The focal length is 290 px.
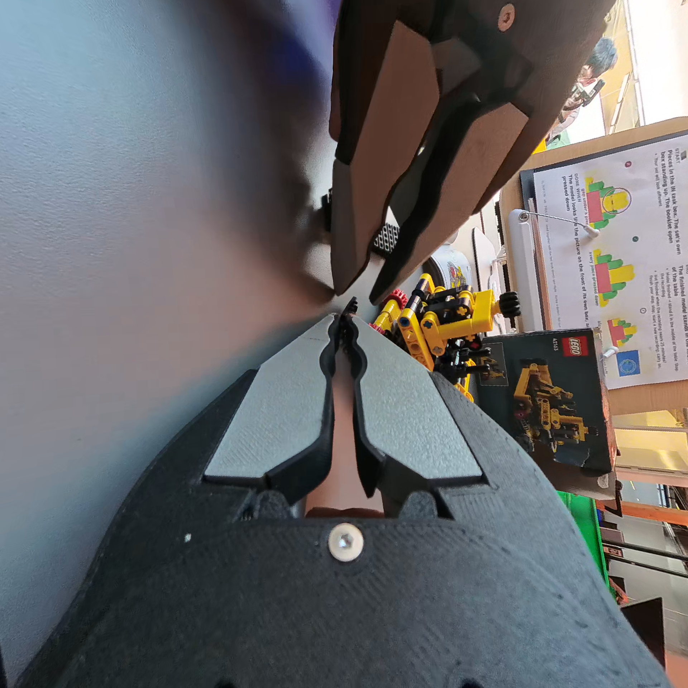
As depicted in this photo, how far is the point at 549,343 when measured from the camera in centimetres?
30.8

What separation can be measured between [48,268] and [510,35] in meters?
0.15

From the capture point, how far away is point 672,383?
357 millimetres

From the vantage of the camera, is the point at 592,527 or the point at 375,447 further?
the point at 592,527

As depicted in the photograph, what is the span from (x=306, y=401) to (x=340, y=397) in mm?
74

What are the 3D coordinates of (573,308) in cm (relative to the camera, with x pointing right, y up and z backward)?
(28.9, 4.5, -36.4)

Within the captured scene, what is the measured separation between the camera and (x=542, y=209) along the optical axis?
35.6cm

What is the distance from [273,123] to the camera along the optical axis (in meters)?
0.14

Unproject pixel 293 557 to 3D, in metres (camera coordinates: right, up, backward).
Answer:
(-0.008, -0.035, -0.048)

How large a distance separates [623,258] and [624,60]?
21.314 ft

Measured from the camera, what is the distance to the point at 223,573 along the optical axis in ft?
0.15

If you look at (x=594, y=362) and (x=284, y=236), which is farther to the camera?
(x=594, y=362)

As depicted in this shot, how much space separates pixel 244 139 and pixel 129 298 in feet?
0.29

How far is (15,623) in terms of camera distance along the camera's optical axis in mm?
62

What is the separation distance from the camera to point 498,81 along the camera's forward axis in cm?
10.9

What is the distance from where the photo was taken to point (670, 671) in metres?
4.81

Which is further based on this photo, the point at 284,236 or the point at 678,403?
the point at 678,403

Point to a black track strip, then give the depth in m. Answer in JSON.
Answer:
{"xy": [349, 320], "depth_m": 0.127}
